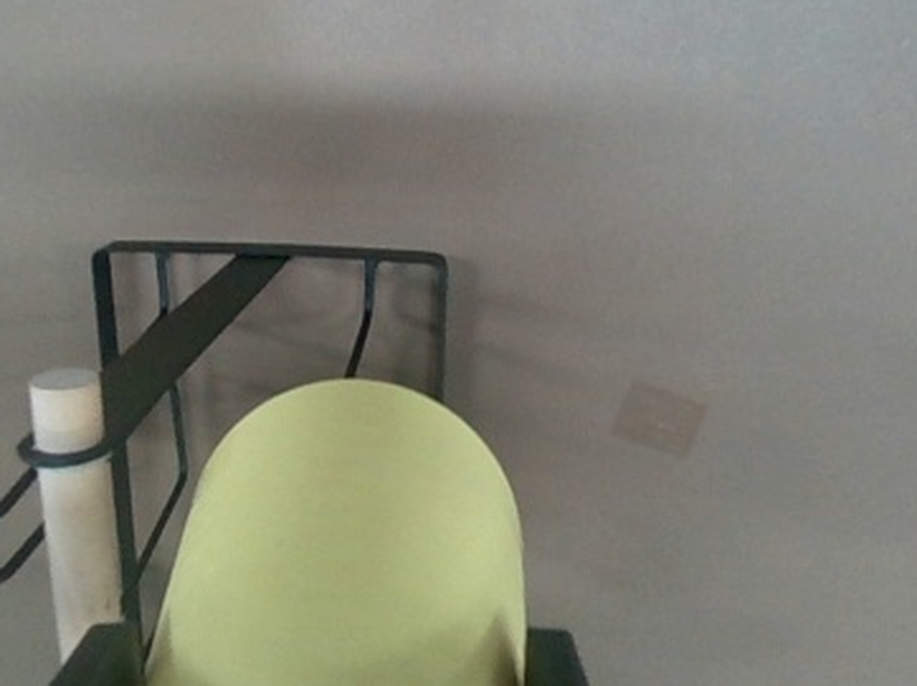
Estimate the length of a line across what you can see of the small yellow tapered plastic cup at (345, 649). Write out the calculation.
True size ≈ 5.7 cm
Edges: (150, 649), (525, 649)
Apparent size = 525 − 150 = 375 px
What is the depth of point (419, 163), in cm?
34.7
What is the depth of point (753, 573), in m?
0.38
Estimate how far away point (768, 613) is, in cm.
38.1
